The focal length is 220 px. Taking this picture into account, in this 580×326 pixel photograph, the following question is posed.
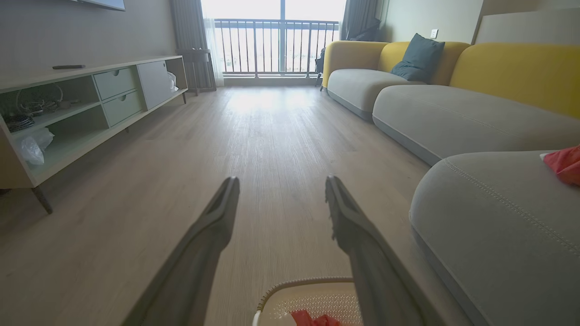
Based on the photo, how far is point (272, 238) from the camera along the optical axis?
0.767 metres

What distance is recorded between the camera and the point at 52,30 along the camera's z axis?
3.887 feet

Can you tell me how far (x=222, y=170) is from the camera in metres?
1.181

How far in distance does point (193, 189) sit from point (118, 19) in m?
1.794

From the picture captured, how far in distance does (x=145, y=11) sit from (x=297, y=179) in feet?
8.061

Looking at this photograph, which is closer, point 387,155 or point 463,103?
point 463,103

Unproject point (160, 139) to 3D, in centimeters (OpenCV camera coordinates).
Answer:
(-90.0, -12.3, 156.1)

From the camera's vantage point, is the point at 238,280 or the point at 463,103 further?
the point at 463,103

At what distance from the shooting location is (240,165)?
122.8 cm

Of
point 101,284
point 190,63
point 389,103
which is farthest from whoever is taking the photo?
point 190,63

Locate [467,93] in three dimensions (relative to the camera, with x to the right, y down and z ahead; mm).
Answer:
(1046, -372, 1260)

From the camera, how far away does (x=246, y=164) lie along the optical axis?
1.238 m

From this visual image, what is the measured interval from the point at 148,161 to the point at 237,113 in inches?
40.53

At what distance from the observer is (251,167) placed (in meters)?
1.210

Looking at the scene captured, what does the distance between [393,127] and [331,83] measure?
1.365 meters

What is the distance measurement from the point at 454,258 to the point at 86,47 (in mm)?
2230

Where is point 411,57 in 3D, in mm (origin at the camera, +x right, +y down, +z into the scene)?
(1060, -851, 1878)

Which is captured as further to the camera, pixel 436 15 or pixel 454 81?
pixel 436 15

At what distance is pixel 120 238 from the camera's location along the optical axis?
0.764 m

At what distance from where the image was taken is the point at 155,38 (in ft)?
7.915

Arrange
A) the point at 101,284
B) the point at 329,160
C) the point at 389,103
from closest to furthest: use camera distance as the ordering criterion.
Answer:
the point at 101,284 < the point at 329,160 < the point at 389,103

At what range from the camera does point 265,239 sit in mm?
763

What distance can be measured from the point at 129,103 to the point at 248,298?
1.385 metres
